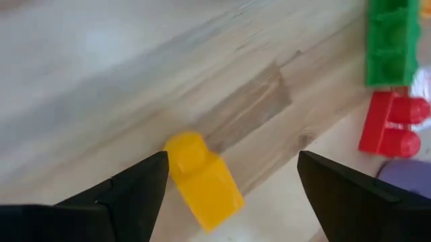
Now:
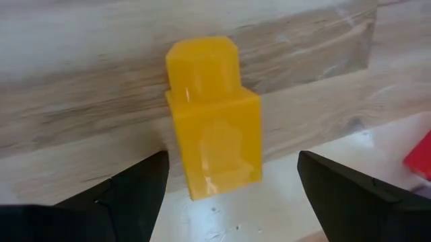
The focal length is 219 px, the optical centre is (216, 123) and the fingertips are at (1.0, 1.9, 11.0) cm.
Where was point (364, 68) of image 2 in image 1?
[291, 103]
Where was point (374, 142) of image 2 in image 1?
[326, 145]
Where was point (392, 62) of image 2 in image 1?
[308, 91]
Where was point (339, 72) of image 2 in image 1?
[275, 112]
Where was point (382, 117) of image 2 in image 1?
[323, 127]
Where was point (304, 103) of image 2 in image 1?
[261, 141]
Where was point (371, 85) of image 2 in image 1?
[303, 110]
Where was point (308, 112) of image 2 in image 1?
[266, 145]
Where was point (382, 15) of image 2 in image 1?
[284, 71]
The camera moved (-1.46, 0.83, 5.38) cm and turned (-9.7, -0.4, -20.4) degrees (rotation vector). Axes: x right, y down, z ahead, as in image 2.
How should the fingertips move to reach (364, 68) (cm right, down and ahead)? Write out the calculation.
Match in image 1: (291, 103)
Lens distortion: small
Without the rotation = (291, 103) rotated by (9.7, 0.4, 20.4) degrees = (303, 94)
Parallax in x = 303 - 364 = -61 px
Pixels from centre = 303 - 216 = 87 px
Depth = (focal length * move right - pixels from centre * move ahead) / parallax = (219 * (-1.46) - 87 * 5.38) / (-61) = (-319.74 - 468.06) / (-61) = -787.8 / (-61) = 12.9 cm
Right of the camera = (x - centre x) * depth / focal length = (364 - 216) * 12.9 / 219 = 8.7 cm
Down from the camera = (y - centre y) * depth / focal length = (68 - 123) * 12.9 / 219 = -3.2 cm
Offset = (right, down, depth) - fingertips = (8.7, -3.2, 12.9) - (1.0, 1.9, 11.0) = (7.7, -5.1, 1.9) cm
Between the fingers? no
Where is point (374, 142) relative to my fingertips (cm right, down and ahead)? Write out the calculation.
Match in image 1: (326, 145)
Lens distortion: small
Without the rotation = (326, 145) rotated by (9.7, 0.4, 20.4) degrees = (318, 145)
Parallax in x = 318 - 374 = -56 px
Pixels from centre = 318 - 216 = 102 px
Depth = (focal length * move right - pixels from centre * move ahead) / parallax = (219 * (-1.46) - 102 * 5.38) / (-56) = (-319.74 - 548.76) / (-56) = -868.5 / (-56) = 15.5 cm
Right of the camera = (x - centre x) * depth / focal length = (374 - 216) * 15.5 / 219 = 11.2 cm
Down from the camera = (y - centre y) * depth / focal length = (142 - 123) * 15.5 / 219 = 1.3 cm
Offset = (right, down, depth) - fingertips = (11.2, 1.3, 15.5) - (1.0, 1.9, 11.0) = (10.2, -0.6, 4.5) cm
Between the fingers? no
